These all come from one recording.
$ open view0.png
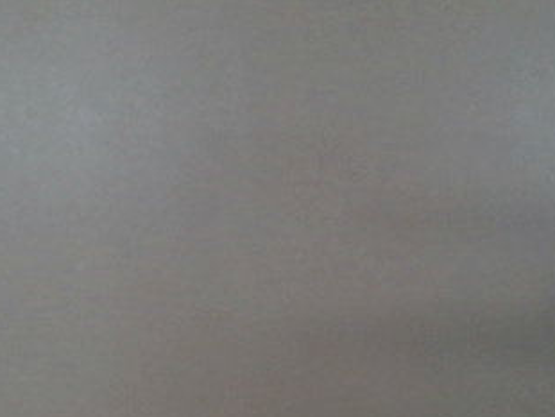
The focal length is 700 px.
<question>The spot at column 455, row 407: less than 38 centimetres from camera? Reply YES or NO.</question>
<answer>NO.</answer>
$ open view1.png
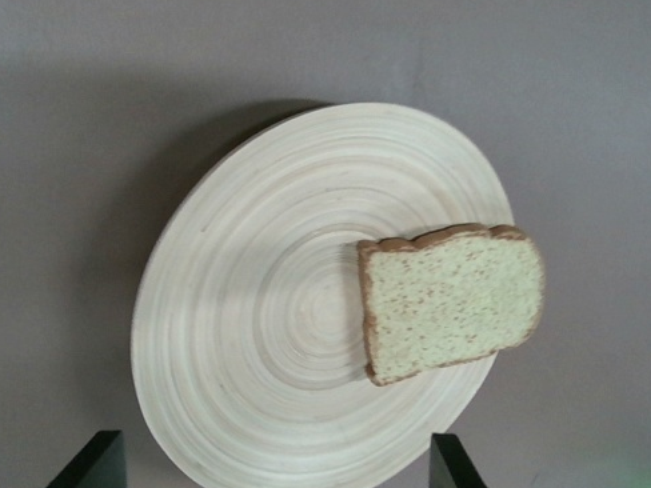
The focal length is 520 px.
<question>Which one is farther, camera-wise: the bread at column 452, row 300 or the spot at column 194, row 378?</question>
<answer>The bread at column 452, row 300.</answer>
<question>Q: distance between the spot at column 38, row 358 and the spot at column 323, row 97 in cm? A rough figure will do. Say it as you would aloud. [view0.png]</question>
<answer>Thirty-three centimetres.</answer>
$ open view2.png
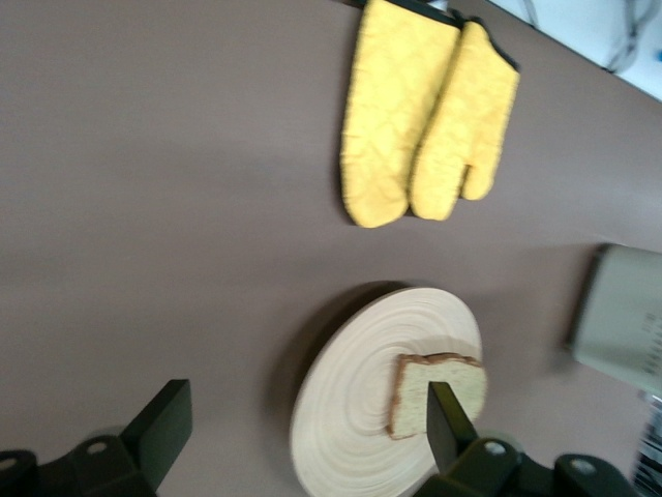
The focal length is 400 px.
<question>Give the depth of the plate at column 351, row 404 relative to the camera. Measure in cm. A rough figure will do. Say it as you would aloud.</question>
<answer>Forty-nine centimetres.</answer>
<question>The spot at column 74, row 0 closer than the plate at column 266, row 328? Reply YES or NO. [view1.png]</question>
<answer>YES.</answer>
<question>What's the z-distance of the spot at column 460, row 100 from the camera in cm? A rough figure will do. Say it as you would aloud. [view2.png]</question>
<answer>Forty-five centimetres.</answer>
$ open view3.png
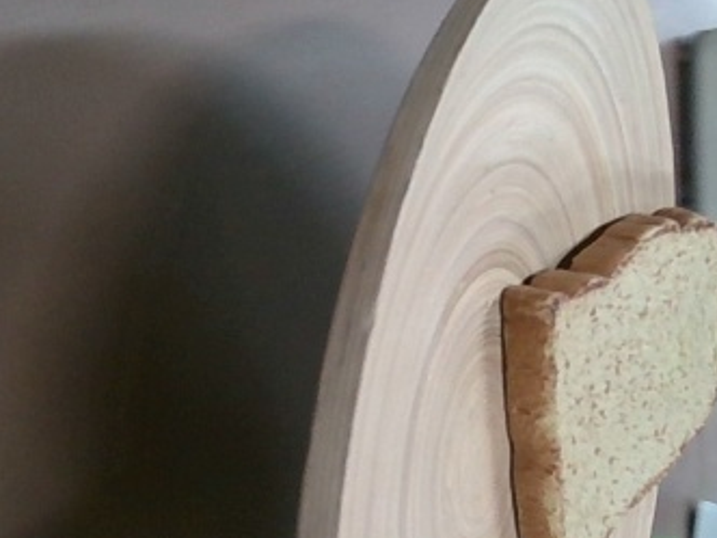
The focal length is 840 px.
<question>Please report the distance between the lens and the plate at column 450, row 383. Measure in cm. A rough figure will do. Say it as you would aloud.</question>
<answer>Twenty-three centimetres.</answer>
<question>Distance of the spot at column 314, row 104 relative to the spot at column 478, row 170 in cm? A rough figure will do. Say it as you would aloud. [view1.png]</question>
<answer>Thirteen centimetres.</answer>
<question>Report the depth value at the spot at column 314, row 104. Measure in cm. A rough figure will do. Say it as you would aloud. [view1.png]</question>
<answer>Thirty-five centimetres.</answer>
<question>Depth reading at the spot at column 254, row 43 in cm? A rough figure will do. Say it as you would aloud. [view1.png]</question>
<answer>Thirty-two centimetres.</answer>
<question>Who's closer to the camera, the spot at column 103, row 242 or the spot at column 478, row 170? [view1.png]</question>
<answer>The spot at column 103, row 242.</answer>
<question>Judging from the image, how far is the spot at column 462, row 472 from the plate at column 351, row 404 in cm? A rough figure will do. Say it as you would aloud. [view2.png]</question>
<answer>Forty-two centimetres.</answer>
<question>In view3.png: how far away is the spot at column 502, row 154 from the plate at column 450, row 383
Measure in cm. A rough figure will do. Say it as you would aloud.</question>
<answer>Six centimetres.</answer>
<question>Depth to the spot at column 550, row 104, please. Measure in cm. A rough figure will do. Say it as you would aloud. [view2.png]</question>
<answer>Sixty centimetres.</answer>
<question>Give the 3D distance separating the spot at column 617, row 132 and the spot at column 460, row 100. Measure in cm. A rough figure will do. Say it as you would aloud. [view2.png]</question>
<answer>Forty-seven centimetres.</answer>
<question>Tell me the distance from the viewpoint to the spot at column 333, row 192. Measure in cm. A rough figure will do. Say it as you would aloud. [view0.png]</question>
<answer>Fifty-eight centimetres.</answer>
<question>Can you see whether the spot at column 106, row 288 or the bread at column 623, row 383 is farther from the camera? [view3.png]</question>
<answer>The bread at column 623, row 383.</answer>
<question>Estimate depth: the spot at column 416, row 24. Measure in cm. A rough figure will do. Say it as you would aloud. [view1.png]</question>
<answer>Thirty-seven centimetres.</answer>
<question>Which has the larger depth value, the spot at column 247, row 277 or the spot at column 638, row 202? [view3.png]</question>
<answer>The spot at column 638, row 202.</answer>
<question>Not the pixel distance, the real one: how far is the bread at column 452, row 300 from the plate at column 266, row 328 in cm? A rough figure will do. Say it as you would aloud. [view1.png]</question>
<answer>Fifteen centimetres.</answer>
